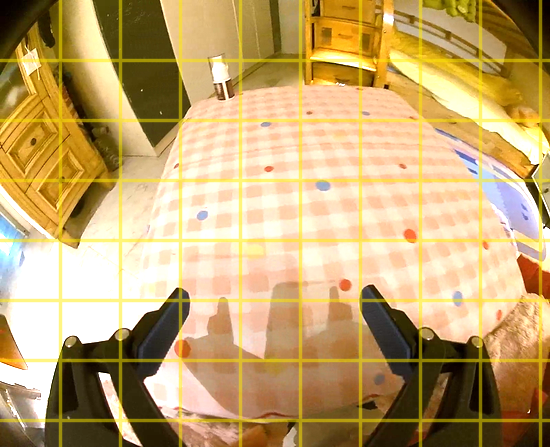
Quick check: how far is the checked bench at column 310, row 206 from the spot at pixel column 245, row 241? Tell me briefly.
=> Approximately 2.6 inches.
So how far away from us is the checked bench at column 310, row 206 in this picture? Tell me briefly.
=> Estimated at 7.5 inches.
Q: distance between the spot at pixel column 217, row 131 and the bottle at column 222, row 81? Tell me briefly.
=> Just about 4.6 inches.
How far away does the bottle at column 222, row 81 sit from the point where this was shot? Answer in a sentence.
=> I'd say 11.3 inches.
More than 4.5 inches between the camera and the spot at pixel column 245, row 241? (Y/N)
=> Y.
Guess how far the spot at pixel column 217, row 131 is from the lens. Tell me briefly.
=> 10.6 inches, roughly.
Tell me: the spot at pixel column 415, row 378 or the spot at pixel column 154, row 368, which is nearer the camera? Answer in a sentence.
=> The spot at pixel column 415, row 378 is the nearer one.
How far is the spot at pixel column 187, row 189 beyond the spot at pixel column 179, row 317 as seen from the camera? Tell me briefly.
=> Estimated 4.8 inches.
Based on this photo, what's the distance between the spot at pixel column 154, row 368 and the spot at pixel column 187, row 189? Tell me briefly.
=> Roughly 7.5 inches.
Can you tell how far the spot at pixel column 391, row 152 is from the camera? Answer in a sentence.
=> It's roughly 8.8 inches from the lens.
